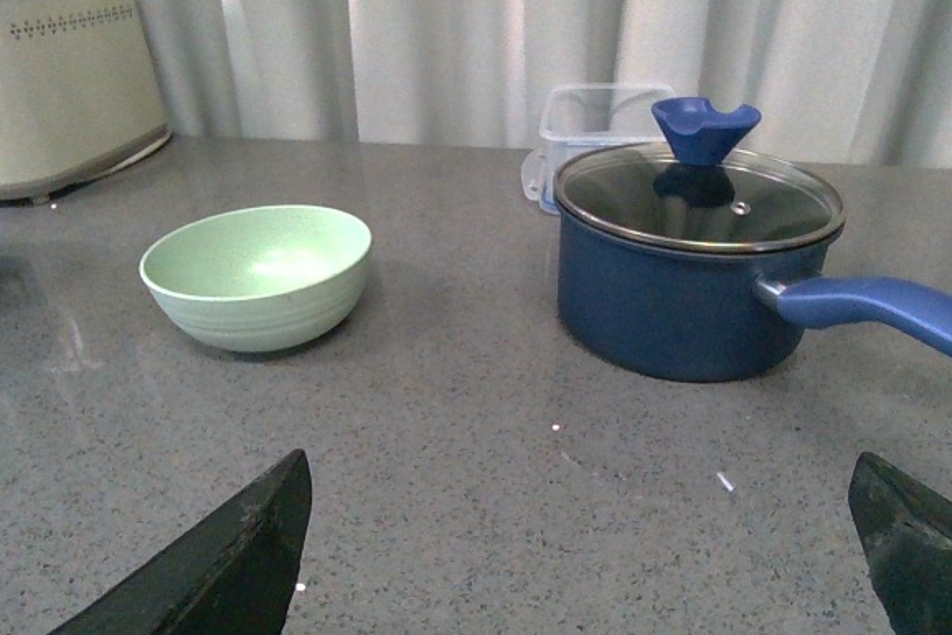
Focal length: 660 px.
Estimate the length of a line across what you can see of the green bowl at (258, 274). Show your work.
True span ≈ 12.3 cm
Edges: (147, 288), (370, 271)
Apparent span = √((370 - 147)² + (288 - 271)²) = 224 px
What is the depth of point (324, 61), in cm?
77.8
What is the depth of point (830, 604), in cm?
25.8
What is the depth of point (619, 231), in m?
0.350
